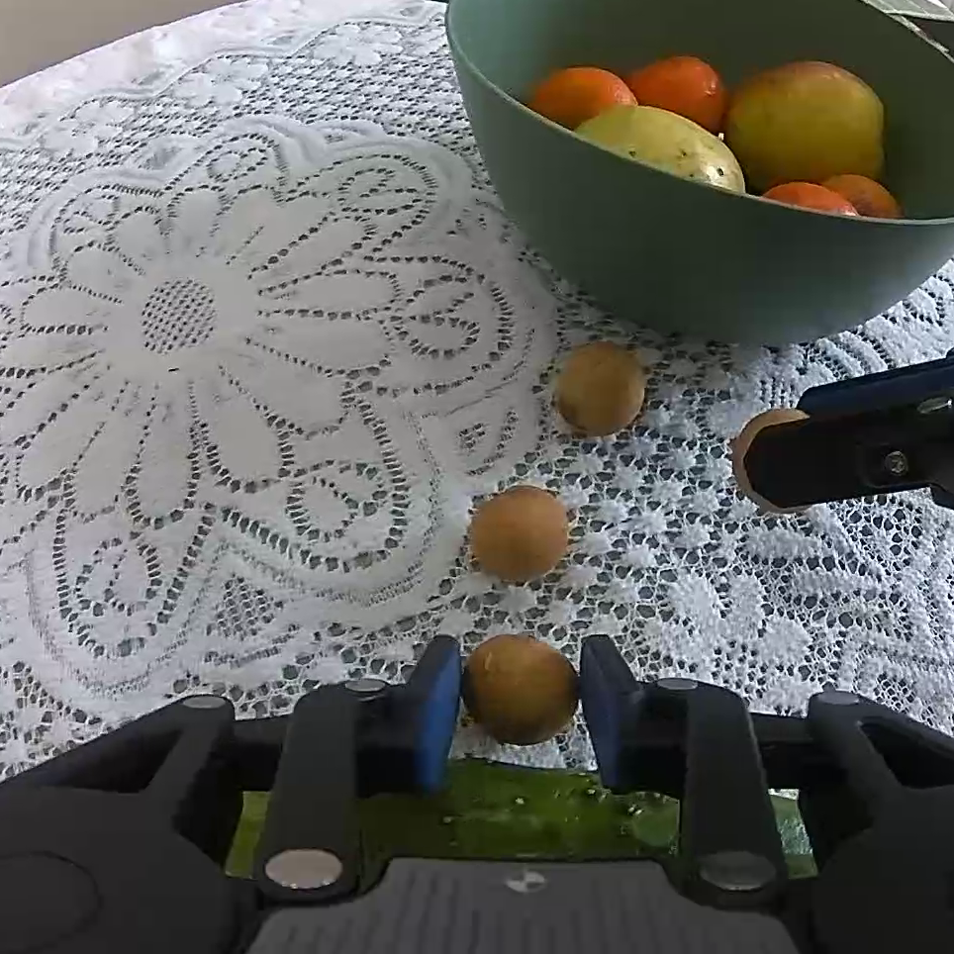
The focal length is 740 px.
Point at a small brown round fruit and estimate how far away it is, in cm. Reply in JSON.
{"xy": [522, 695], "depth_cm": 14.9}
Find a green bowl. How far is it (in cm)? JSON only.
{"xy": [670, 253], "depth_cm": 18.2}
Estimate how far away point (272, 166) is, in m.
0.279
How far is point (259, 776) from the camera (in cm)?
8.8
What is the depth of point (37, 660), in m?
0.169
